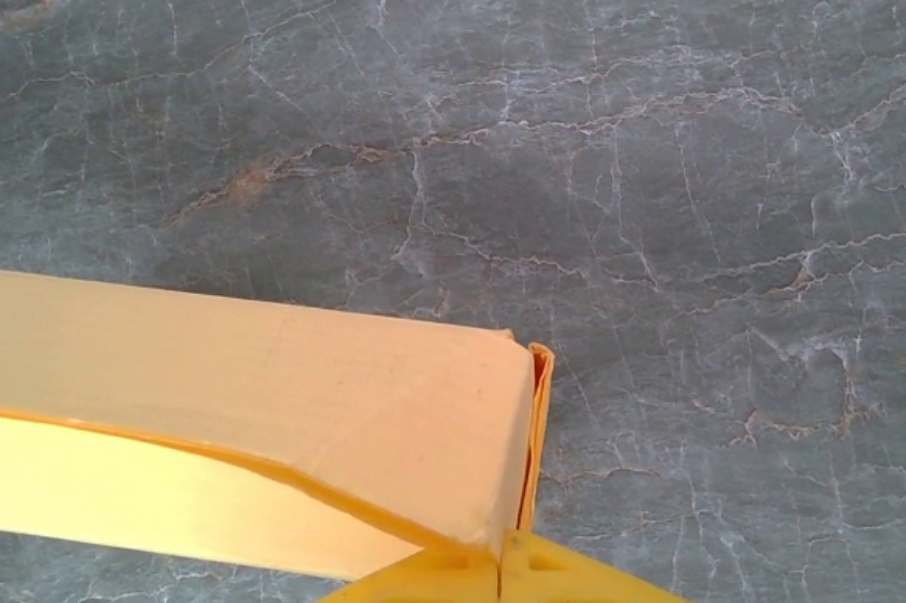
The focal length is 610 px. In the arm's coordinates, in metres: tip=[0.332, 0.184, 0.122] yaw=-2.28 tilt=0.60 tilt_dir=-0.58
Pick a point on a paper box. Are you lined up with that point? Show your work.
Paper box: at (364, 449)
Where the gripper would land if it went straight down: (533, 485)
Error right in the picture ≈ -0.020 m
Error up in the picture ≈ 0.017 m
Picture right, in the arm's axes = (cos(yaw), sin(yaw)) = (cos(-2.28), sin(-2.28)) = (-0.651, -0.759)
Picture up, in the arm's axes = (-sin(yaw), cos(yaw)) = (0.759, -0.651)
Move = error right × picture right + error up × picture up = -0.020 × (-0.651, -0.759) + 0.017 × (0.759, -0.651) = (0.026, 0.004) m
Goal = tip + move = (0.332, 0.184) + (0.026, 0.004) = (0.358, 0.188) m
Length of the move = √(0.026² + 0.004²) = 0.026 m
Lined up (within 0.02 m)? 0.026 ≥ 0.02, so no
